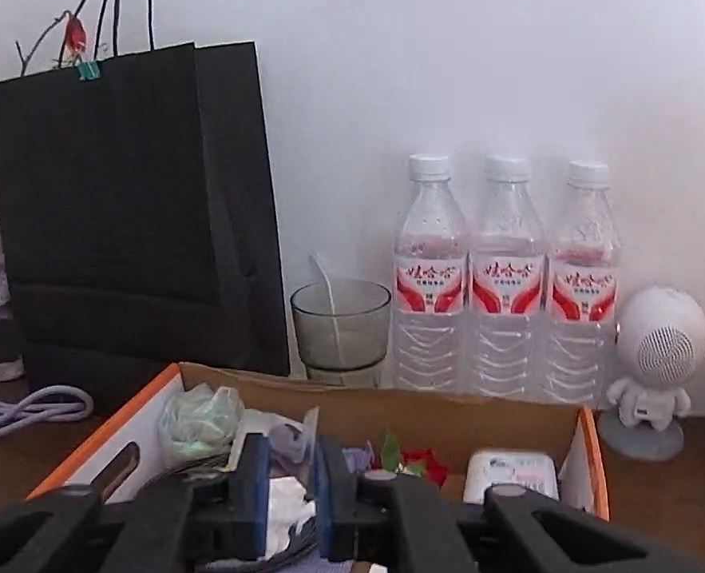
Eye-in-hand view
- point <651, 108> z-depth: 42 centimetres.
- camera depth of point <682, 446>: 44 centimetres.
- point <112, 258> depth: 47 centimetres.
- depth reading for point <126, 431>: 40 centimetres.
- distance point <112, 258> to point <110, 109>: 13 centimetres.
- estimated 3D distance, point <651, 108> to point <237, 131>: 33 centimetres.
